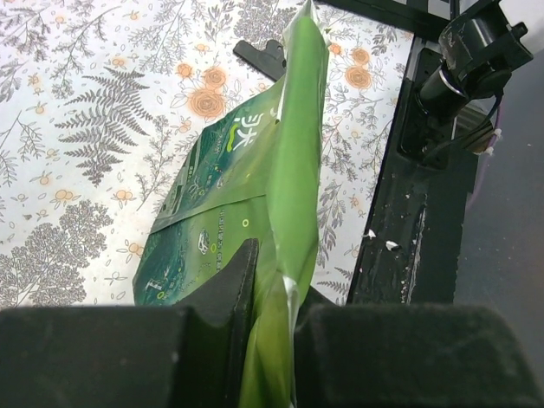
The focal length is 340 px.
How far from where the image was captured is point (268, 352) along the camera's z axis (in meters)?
0.073

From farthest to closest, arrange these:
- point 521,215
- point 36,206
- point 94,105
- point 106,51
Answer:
point 521,215 → point 106,51 → point 94,105 → point 36,206

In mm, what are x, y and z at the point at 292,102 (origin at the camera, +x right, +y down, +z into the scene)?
(5, -27, 90)

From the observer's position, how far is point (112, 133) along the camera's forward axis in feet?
1.258

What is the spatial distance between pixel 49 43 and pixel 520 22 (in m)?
0.523

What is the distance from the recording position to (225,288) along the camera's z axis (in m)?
0.090

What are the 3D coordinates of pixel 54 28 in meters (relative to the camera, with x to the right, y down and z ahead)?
(-0.273, -0.220, 0.416)

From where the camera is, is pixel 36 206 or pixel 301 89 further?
pixel 36 206

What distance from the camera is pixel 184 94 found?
0.421 metres

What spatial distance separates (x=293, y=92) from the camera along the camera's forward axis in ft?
0.298

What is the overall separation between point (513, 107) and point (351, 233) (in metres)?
0.358

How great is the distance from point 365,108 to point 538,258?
0.297 m

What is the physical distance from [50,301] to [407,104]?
49.7cm

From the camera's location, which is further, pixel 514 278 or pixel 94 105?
pixel 514 278

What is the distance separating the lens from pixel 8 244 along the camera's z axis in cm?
32.2

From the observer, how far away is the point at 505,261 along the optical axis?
1.415 ft

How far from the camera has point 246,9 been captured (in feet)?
1.609

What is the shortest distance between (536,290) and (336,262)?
0.265 m

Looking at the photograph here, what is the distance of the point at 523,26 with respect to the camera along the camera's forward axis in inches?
13.33

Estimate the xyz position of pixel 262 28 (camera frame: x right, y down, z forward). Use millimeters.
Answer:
(-14, -251, 484)

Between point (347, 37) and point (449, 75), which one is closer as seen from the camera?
point (449, 75)

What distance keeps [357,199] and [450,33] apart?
0.709 ft

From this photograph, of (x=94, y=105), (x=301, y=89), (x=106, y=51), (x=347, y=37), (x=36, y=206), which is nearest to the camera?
(x=301, y=89)
